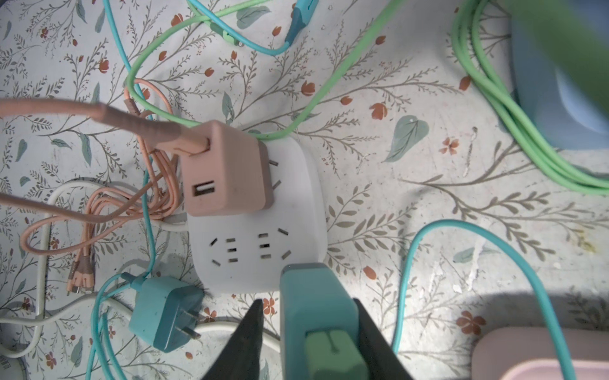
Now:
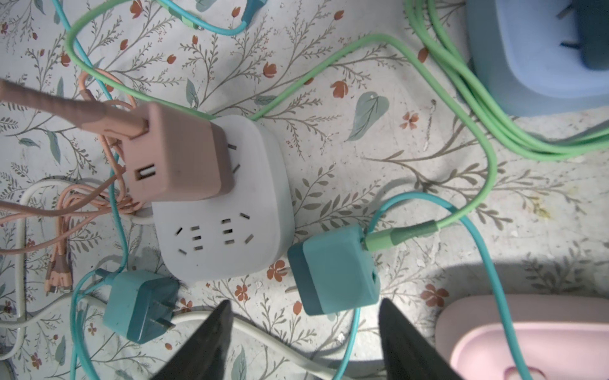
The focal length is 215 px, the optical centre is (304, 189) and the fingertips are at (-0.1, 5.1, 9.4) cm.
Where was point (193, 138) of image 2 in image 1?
[245, 156]
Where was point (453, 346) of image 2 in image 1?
[500, 377]
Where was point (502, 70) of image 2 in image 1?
[553, 105]
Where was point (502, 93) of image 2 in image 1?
[548, 125]
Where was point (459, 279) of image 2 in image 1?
[497, 308]
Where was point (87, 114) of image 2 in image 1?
[164, 134]
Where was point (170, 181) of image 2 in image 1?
[228, 198]
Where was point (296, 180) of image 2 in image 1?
[330, 197]
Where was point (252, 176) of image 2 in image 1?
[293, 193]
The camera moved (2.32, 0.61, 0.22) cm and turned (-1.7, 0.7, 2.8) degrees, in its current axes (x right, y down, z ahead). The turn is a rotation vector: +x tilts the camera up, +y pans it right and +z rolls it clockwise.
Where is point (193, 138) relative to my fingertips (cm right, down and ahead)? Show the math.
Match in image 1: (245, 156)
Lens distortion: small
Without the rotation = (245, 156) rotated by (1.7, -0.7, -2.8) degrees = (240, 152)
Shift in x = 240 − 193 = 47 px
Pixels from centre = 240 − 304 = -64 px
Depth = (focal length × move right − pixels from centre × move ahead) ÷ shift = (215 × 2.32 − (-64) × 0.22) ÷ 47 = (498.8 − (-14.08)) ÷ 47 = 512.88 ÷ 47 = 10.9 cm
Right of the camera = (x − centre x) × depth ÷ focal length = (193 − 304) × 10.9 ÷ 215 = -5.6 cm
Down from the camera = (y − centre y) × depth ÷ focal length = (138 − 189) × 10.9 ÷ 215 = -2.6 cm
Offset = (right, down, depth) − fingertips = (-5.6, -2.6, 10.9) − (-0.1, 5.1, 9.4) = (-5.5, -7.7, 1.5) cm
Would the fingertips close on that exact spot? no
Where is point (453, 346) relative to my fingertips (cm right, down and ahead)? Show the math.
Match in image 1: (500, 377)
Lens distortion: small
Without the rotation = (500, 377) rotated by (1.7, -0.7, -2.8) degrees = (499, 355)
Shift in x = 499 − 453 = 46 px
Pixels from centre = 499 − 304 = 195 px
Depth = (focal length × move right − pixels from centre × move ahead) ÷ shift = (215 × 2.32 − 195 × 0.22) ÷ 46 = (498.8 − 42.9) ÷ 46 = 455.9 ÷ 46 = 9.9 cm
Right of the camera ≈ 6.9 cm
Down from the camera ≈ 6.8 cm
Offset = (right, down, depth) − fingertips = (6.9, 6.8, 9.9) − (-0.1, 5.1, 9.4) = (7.0, 1.7, 0.5) cm
Would the fingertips close on that exact spot? no
